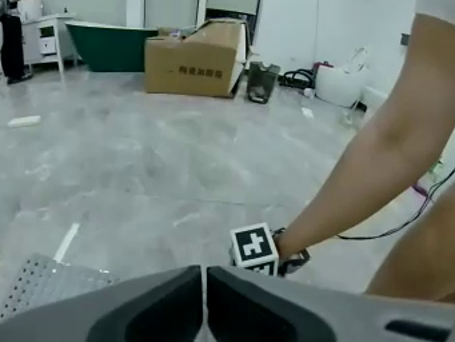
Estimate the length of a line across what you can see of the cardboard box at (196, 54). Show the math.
Real size ≈ 50.8 cm
Opposite edges: (196, 32), (196, 94)
Size in the image = 94 − 32 = 62 px
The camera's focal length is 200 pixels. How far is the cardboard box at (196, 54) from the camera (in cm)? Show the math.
Distance = focal length × real size / size in the image = 200 × 50.8 / 62 = 163.9 cm
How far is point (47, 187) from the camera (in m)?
0.687
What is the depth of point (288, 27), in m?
2.509
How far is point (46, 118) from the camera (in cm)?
116.7
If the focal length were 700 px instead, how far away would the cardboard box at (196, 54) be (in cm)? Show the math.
Distance = focal length × real size / size in the image = 700 × 50.8 / 62 = 573.5 cm
